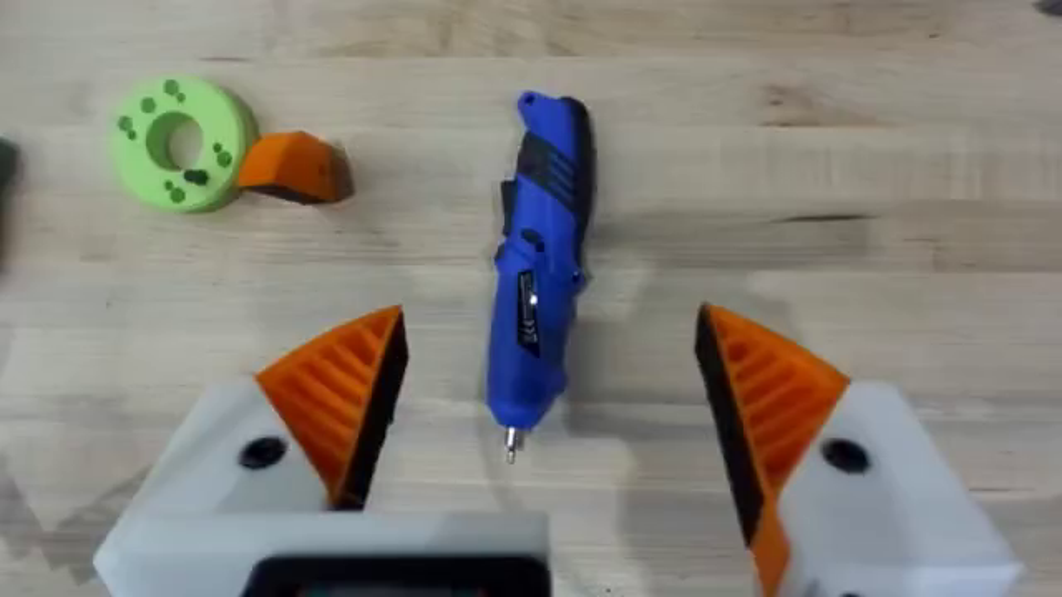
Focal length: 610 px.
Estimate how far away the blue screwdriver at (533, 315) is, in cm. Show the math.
Real size ≈ 22.2 cm
Opposite edges: (519, 447), (557, 96)
Size in the image = √((557 − 519)² + (447 − 96)²) = 353 px
Depth = focal length × real size / size in the image = 610 × 22.2 / 353 = 38.4 cm
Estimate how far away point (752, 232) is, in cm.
38.8
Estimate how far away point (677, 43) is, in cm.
38.7
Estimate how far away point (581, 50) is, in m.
0.390
